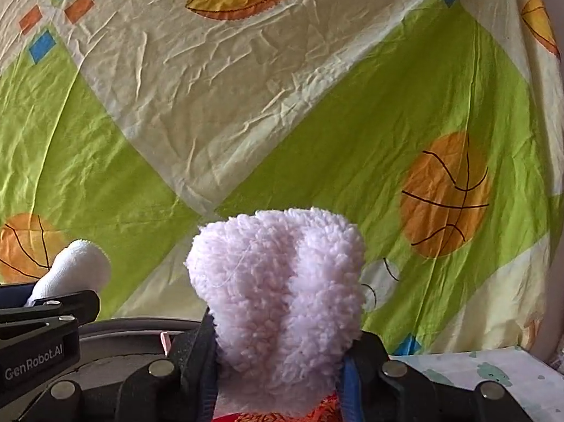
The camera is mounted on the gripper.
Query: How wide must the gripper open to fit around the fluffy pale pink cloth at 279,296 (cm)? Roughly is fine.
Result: Approx. 5 cm
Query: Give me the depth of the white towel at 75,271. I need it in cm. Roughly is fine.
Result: Approx. 17 cm
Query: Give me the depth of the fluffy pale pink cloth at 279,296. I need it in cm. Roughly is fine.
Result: Approx. 10 cm
